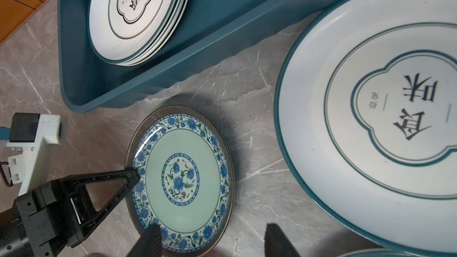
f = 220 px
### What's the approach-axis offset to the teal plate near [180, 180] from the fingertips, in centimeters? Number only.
13.2

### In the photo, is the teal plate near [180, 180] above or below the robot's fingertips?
above

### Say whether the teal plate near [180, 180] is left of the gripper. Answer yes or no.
yes

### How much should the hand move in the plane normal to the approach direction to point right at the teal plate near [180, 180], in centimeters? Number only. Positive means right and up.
[-3.4, -9.7]

